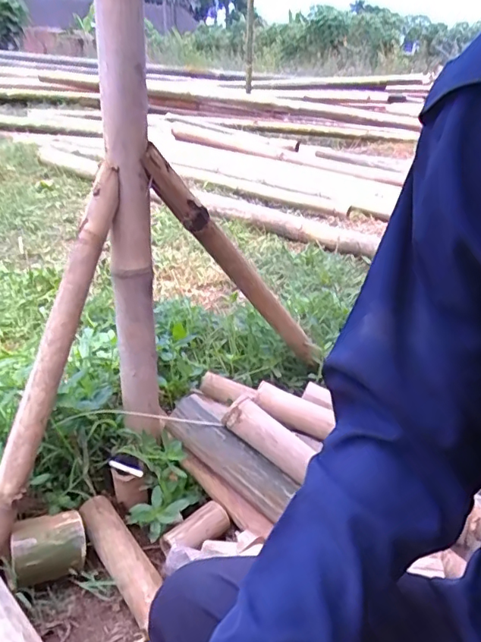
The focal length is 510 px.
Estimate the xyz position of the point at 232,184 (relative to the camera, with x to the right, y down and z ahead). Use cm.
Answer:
(-3.2, -54.0, 202.3)

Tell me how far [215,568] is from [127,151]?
0.484 meters

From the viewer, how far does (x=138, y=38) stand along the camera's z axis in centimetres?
60.6

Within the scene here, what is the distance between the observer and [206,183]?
2.029m

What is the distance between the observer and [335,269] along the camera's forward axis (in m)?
1.461

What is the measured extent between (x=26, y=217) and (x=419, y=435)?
151.6 cm

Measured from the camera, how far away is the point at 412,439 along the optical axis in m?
0.339

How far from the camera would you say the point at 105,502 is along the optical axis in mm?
756

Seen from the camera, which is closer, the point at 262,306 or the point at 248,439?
the point at 248,439

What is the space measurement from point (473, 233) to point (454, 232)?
1.0cm

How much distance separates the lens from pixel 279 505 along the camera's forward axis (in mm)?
735

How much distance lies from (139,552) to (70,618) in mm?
113

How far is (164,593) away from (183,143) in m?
2.234

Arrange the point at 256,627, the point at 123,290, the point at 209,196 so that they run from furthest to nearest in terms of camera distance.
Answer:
the point at 209,196 → the point at 123,290 → the point at 256,627

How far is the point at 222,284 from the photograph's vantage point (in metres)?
1.386

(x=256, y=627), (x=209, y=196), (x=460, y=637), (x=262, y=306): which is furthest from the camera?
(x=209, y=196)

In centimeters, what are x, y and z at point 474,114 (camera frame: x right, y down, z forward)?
(11.2, -9.9, 24.5)

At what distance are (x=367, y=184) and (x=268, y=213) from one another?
51.9cm

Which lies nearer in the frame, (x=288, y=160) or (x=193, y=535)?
(x=193, y=535)

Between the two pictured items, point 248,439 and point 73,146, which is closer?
point 248,439

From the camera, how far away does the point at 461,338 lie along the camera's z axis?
0.291 metres

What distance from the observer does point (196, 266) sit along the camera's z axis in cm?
144.7

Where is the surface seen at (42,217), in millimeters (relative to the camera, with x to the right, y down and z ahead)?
(-624, -326, 1604)
